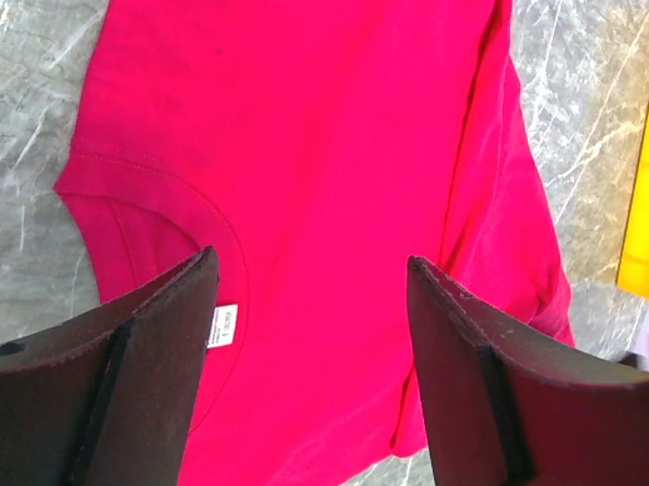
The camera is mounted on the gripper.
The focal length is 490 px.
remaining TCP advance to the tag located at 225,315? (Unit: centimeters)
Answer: It's 4.6 centimeters.
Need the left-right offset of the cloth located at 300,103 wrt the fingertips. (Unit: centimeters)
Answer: Should be 1.3 centimeters to the left.
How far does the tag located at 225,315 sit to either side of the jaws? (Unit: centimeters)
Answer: 5.4 centimeters to the left.
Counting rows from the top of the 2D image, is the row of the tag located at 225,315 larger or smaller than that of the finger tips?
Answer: The row number is larger for the tag located at 225,315.
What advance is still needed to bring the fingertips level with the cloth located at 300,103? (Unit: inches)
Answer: 5.4 inches or so.
